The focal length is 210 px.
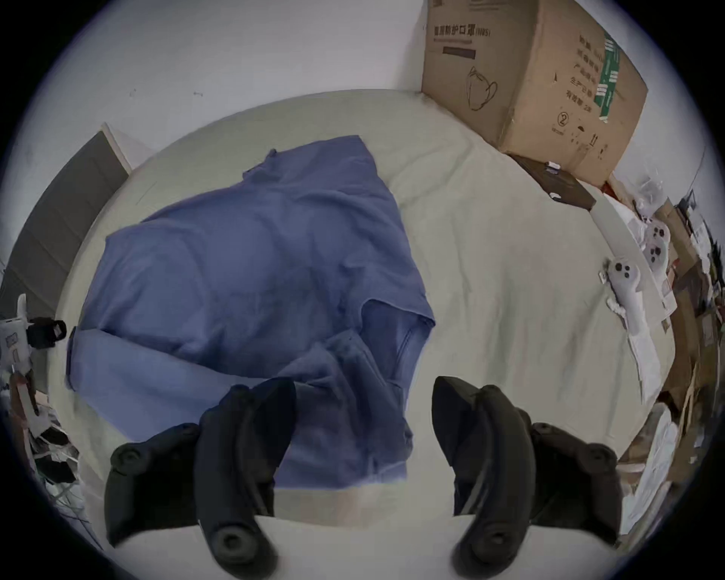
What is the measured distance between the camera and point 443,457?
0.119m

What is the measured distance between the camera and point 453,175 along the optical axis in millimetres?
268

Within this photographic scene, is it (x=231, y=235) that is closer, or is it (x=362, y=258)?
(x=362, y=258)

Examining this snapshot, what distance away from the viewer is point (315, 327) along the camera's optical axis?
0.662 feet

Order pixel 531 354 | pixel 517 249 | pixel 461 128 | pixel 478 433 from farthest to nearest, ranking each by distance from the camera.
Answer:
1. pixel 461 128
2. pixel 517 249
3. pixel 531 354
4. pixel 478 433

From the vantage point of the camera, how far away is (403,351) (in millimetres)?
186

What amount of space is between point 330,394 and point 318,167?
274 millimetres

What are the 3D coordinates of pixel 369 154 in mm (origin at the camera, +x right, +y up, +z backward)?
(11, 205, -281)

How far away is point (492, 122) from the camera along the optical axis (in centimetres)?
32.8

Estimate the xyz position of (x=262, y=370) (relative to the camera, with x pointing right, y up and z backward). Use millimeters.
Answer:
(-95, -76, -180)

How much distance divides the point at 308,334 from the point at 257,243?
0.351 ft

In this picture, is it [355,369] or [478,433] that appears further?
[355,369]

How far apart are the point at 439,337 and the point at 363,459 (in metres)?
0.121

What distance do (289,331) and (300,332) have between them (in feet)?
0.037

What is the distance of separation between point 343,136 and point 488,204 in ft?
0.887

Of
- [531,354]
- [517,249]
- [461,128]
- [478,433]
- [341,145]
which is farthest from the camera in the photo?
[461,128]

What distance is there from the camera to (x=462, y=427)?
0.301 feet

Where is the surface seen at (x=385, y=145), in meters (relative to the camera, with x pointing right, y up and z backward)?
(0.040, 0.245, -0.310)

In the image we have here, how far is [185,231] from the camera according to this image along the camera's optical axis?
21.9 centimetres

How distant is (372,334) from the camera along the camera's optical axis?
195 mm

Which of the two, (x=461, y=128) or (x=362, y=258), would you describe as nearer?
(x=362, y=258)

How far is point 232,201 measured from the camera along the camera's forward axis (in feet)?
0.767

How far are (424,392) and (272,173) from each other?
31.7 centimetres
